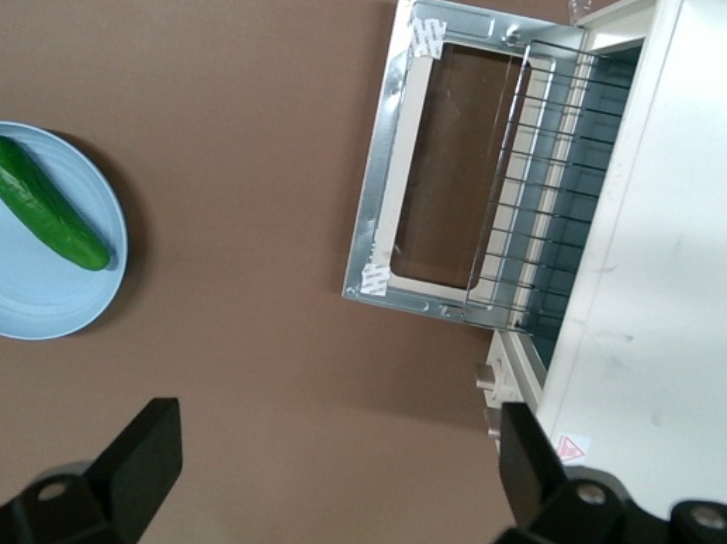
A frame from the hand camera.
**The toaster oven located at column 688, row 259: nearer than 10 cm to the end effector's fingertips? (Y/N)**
N.

